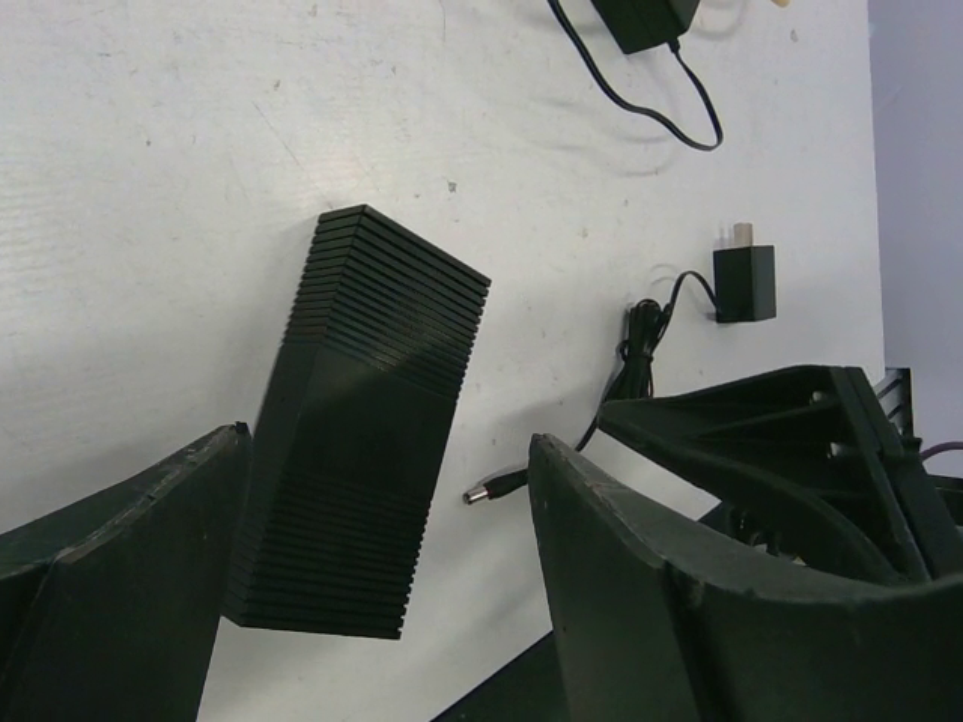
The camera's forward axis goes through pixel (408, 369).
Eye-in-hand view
Question: From the gripper's fingertips, what is the position of the black plug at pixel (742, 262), in meters? Axes: x right, y down, z forward.
Answer: (0.218, -0.085, 0.262)

